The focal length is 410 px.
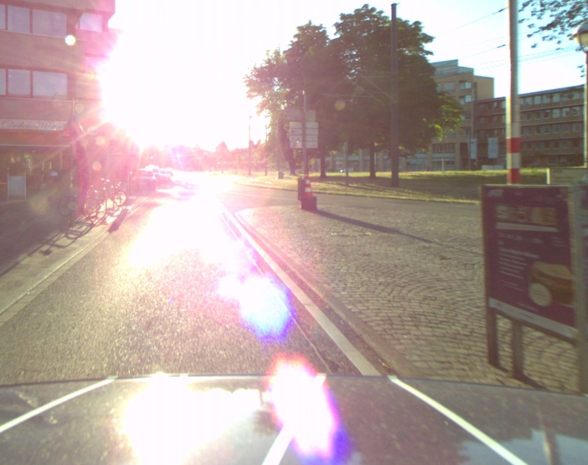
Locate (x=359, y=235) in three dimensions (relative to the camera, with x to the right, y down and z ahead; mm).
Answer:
(1318, 21, 9679)

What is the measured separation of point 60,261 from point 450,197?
63.8ft

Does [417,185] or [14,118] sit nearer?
[14,118]

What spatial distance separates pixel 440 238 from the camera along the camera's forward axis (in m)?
9.70

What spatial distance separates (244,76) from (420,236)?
44375 millimetres

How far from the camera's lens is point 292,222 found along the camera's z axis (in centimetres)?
1170

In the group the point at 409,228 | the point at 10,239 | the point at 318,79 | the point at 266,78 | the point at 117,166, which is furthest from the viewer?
the point at 117,166

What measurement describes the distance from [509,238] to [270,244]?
18.7 feet

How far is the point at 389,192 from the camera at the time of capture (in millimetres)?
25636

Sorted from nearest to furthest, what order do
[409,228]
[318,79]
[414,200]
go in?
1. [409,228]
2. [414,200]
3. [318,79]

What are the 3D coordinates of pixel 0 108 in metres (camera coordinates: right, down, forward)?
(-16.48, -6.81, 19.18)

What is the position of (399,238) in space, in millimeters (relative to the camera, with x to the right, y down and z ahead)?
(2049, 66, 9427)

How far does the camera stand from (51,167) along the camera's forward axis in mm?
26605

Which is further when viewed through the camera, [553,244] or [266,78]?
[266,78]

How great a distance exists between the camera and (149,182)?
25.8m

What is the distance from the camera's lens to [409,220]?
495 inches

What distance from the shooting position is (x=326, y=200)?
19.5 meters

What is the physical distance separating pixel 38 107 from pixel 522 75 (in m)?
24.7

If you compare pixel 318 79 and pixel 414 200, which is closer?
pixel 414 200

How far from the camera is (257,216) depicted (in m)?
12.7

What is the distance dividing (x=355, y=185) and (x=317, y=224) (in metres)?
18.5

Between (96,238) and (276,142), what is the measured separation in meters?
41.7

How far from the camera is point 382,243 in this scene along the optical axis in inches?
350
